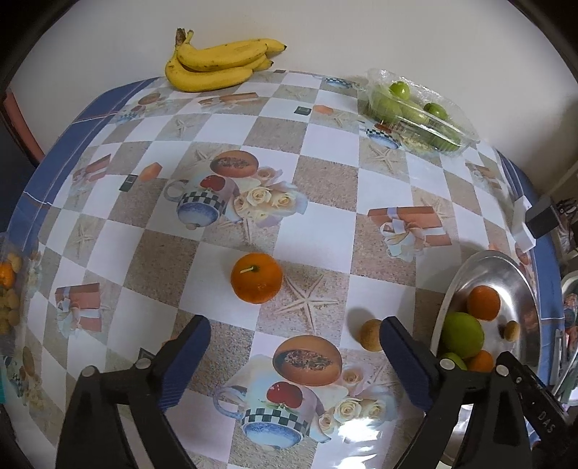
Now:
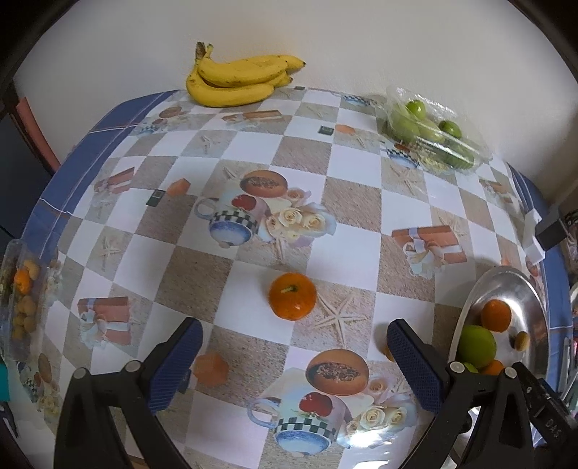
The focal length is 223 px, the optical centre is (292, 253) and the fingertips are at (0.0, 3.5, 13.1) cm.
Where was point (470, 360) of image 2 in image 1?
[456, 350]
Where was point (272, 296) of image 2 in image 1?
[235, 277]
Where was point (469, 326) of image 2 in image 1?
[454, 313]
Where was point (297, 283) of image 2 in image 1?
[260, 263]
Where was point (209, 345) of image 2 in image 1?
[174, 329]
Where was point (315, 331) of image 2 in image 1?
[283, 315]
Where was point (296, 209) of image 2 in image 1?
[265, 188]
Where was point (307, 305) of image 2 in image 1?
[271, 287]
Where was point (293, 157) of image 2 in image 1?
[266, 137]
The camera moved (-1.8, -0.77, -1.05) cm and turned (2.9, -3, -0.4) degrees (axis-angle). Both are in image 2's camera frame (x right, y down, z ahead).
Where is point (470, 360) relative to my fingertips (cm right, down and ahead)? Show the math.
Match in image 1: (456, 350)
Lens distortion: too large to triangulate
Depth by eye ~ 13.7 cm
Right of the camera ~ 16.3 cm
Down from the camera ~ 9.8 cm
From the fingertips = (right, down, depth) - fingertips = (16.3, 9.8, 13.7) - (0.0, 3.5, 13.1) = (16.3, 6.3, 0.6) cm
Between the fingers? no
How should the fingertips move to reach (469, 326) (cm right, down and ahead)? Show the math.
Match in image 1: (454, 313)
Lens distortion: too large to triangulate
Depth by eye ~ 15.1 cm
Right of the camera ~ 16.6 cm
Down from the camera ~ 6.8 cm
From the fingertips = (right, down, depth) - fingertips = (16.6, 6.8, 15.1) - (0.0, 3.5, 13.1) = (16.6, 3.3, 2.0) cm
Between the fingers? no
